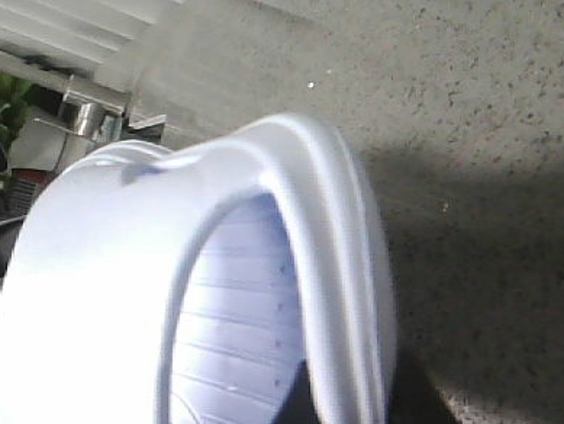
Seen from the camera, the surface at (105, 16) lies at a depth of 1.260 meters.
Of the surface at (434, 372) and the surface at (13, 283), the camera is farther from the surface at (434, 372).
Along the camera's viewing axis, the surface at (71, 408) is 0.145 meters out.
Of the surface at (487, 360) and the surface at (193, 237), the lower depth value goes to the surface at (193, 237).
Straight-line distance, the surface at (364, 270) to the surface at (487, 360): 0.208 meters.
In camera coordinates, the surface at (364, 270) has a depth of 0.099 meters.
